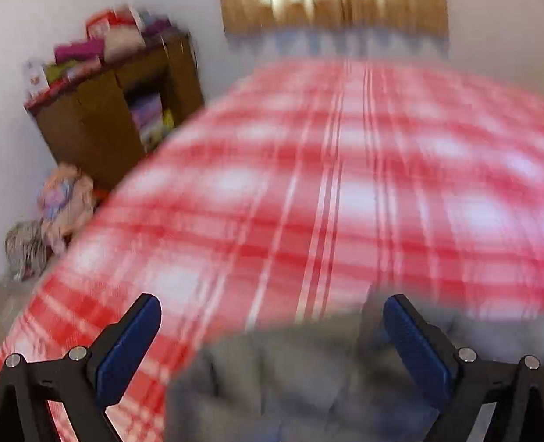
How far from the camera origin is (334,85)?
663 mm

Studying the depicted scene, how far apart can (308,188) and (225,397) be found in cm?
26.3

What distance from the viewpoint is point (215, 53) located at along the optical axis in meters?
1.753

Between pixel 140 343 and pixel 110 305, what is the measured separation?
208mm

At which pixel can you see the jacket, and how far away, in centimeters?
(289, 397), 14.3 centimeters

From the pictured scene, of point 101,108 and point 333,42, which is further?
point 333,42

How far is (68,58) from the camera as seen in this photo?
0.980 metres

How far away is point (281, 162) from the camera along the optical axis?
0.398 meters

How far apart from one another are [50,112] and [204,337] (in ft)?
5.296

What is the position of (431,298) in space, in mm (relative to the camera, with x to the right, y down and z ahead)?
(148, 73, 212)

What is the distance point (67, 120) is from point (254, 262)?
4.735ft

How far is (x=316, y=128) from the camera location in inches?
18.48

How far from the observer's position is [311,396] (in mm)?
142

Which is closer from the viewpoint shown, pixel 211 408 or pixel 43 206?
pixel 211 408

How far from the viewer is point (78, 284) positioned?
271 mm

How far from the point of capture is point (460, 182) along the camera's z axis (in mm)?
314

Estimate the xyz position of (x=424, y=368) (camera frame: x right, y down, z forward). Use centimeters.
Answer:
(5.2, 5.1, 7.1)

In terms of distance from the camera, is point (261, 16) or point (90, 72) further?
point (261, 16)
